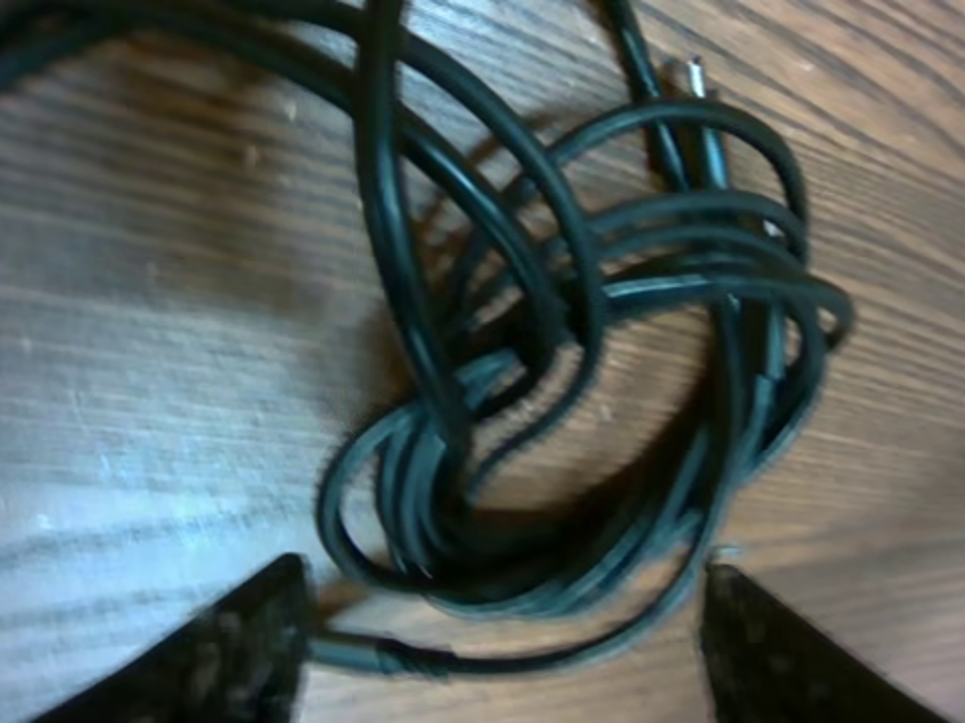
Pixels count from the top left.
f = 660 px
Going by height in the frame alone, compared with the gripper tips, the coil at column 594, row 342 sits higher.
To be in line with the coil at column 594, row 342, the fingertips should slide 15 mm to the right.
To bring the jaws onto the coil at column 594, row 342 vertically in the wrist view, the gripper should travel 24 mm up.
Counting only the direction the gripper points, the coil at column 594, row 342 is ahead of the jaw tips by 37 mm.
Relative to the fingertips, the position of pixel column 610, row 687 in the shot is lower.
